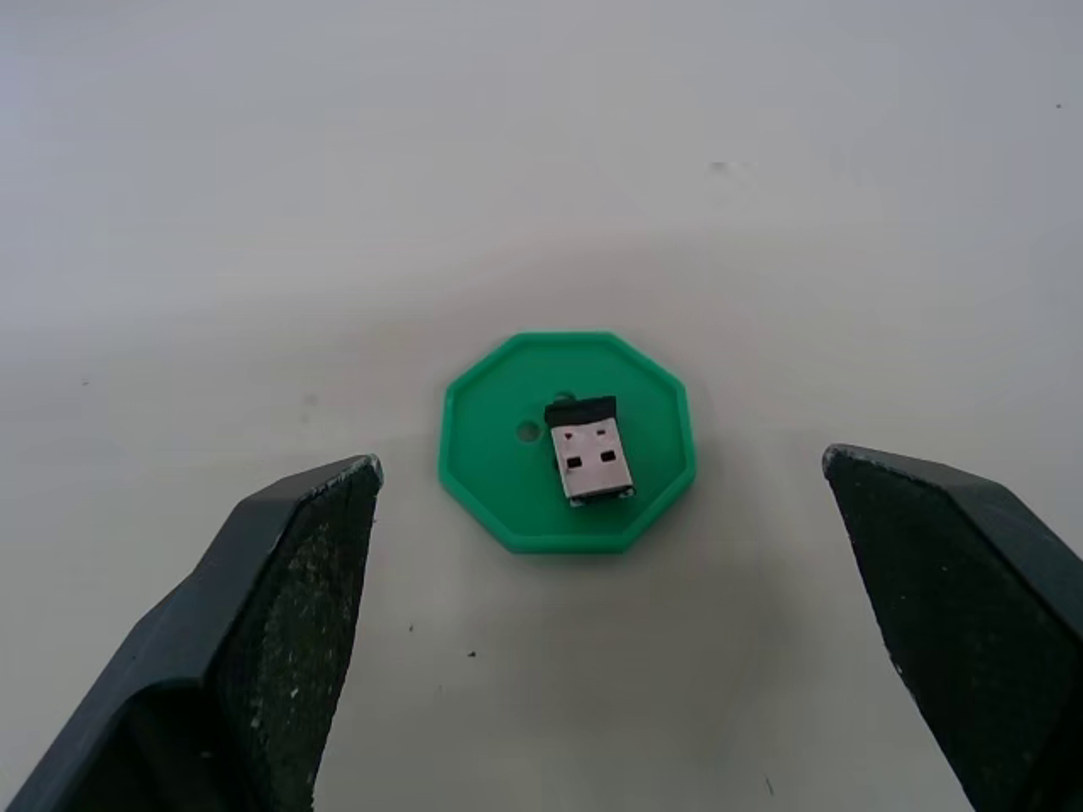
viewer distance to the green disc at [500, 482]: 121 mm
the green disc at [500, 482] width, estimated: 46 mm
